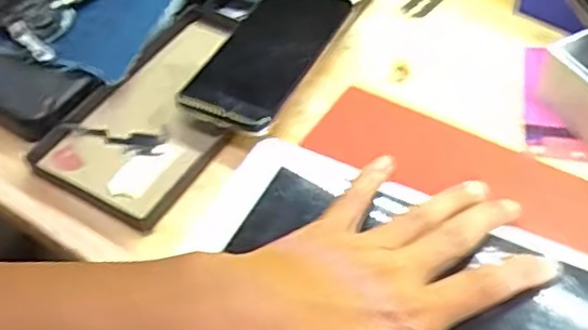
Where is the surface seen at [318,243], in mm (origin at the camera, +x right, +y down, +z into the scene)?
(12, 39, 326)

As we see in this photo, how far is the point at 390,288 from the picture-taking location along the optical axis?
30.8cm

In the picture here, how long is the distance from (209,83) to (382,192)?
13.9 cm

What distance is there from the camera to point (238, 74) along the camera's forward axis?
1.421ft

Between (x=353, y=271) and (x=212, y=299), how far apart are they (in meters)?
0.069

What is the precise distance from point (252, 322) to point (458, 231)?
124mm

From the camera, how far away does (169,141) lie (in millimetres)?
417

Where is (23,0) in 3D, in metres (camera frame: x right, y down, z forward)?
(-0.187, -0.114, 0.455)

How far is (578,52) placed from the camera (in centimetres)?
40.5

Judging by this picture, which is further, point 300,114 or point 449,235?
point 300,114

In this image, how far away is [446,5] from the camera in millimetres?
497

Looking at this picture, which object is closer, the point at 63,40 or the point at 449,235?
the point at 449,235

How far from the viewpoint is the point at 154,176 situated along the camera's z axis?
40.3cm

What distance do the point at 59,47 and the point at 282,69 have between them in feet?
0.492

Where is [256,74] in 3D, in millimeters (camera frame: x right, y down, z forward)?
(-25, -60, 432)

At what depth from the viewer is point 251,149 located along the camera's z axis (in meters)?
0.399

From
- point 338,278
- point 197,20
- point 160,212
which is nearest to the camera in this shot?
point 338,278

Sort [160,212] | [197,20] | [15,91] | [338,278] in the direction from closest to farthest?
[338,278], [160,212], [15,91], [197,20]

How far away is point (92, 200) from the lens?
393mm

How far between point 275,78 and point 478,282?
0.633ft

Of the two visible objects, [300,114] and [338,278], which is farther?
[300,114]

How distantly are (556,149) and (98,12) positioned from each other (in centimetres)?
32.0

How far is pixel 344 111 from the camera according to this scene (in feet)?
1.369
